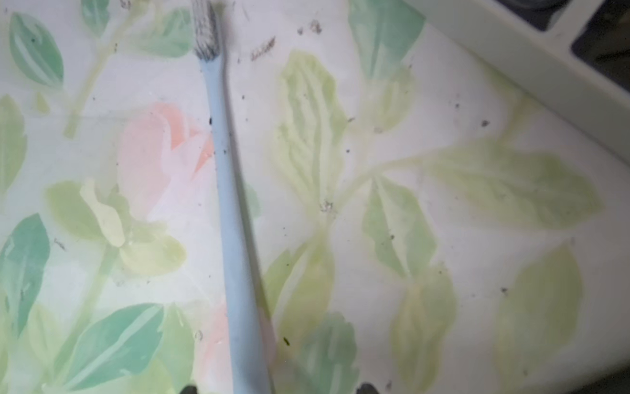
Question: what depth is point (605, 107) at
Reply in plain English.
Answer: Point (605, 107) appears at a camera distance of 11.4 cm.

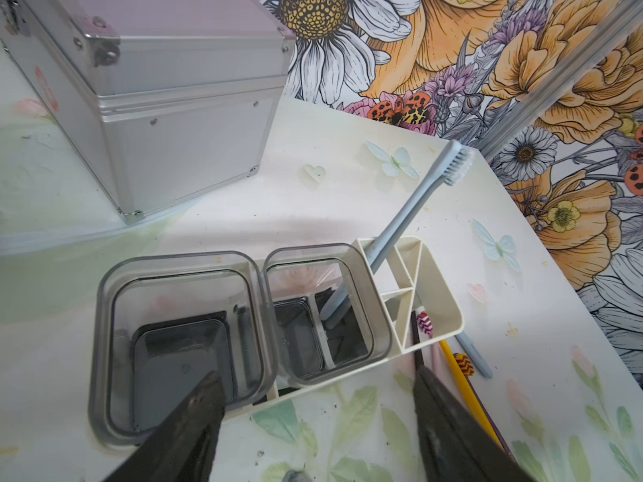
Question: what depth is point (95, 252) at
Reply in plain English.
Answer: Point (95, 252) appears at a camera distance of 23.5 cm.

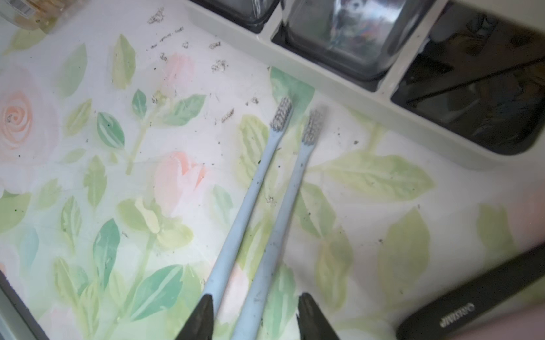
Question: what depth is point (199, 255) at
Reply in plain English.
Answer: Point (199, 255) appears at a camera distance of 14.9 cm.

